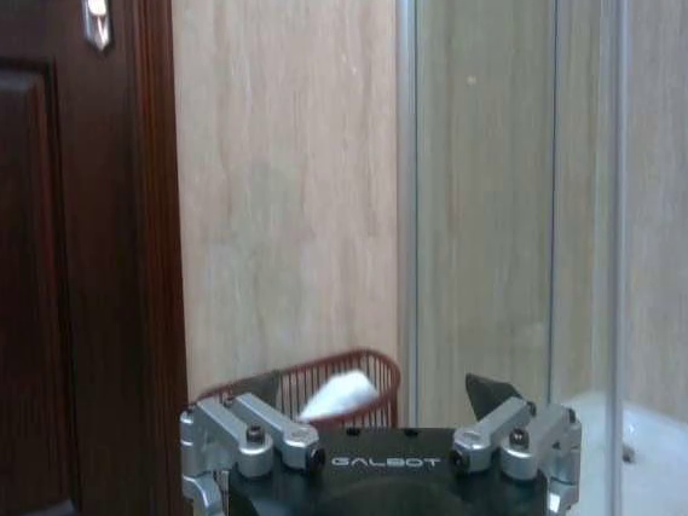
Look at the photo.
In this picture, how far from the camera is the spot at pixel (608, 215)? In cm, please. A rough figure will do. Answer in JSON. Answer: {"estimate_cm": 59}
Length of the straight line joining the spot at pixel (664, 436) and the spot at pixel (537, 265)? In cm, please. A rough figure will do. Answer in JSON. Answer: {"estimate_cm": 88}
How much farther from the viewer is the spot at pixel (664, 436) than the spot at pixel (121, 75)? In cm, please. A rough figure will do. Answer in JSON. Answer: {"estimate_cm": 39}
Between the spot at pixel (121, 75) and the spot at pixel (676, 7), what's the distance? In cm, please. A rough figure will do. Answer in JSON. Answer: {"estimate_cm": 150}
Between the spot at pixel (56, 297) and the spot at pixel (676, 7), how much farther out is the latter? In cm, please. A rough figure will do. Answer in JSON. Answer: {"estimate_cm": 40}
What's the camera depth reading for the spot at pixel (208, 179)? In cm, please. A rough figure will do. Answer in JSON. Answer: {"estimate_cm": 75}
